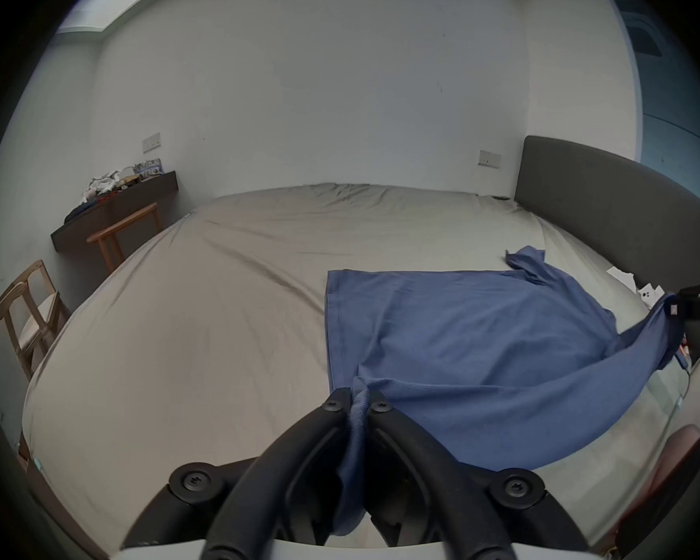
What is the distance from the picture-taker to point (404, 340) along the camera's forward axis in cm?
29.3

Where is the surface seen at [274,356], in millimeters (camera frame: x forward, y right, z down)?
(279, -102, 101)

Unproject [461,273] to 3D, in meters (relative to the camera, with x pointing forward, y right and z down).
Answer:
(0.449, 0.239, -0.016)

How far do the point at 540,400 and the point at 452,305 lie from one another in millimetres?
213

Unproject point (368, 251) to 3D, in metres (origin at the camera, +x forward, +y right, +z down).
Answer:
(0.529, 0.042, -0.067)

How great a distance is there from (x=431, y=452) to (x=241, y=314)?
361 mm

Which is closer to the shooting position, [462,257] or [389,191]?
[462,257]

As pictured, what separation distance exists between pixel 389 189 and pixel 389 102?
511mm

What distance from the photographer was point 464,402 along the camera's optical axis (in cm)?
20.3

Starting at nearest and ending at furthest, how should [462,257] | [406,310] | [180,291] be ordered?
1. [406,310]
2. [180,291]
3. [462,257]

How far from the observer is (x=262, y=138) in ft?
3.464

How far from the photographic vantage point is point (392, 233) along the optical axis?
0.620 meters

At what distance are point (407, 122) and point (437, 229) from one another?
816 millimetres

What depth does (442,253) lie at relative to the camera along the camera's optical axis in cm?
52.5

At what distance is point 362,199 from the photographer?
3.129 feet

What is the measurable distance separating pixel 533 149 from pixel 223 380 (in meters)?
1.772

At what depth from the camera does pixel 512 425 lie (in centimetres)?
16.9

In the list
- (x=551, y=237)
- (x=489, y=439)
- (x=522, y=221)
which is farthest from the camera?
(x=522, y=221)

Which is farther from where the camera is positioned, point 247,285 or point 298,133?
point 298,133

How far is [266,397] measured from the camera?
0.230 meters

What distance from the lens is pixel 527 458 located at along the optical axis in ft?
0.439

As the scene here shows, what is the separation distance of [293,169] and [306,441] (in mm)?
1343

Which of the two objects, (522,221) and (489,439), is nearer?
(489,439)
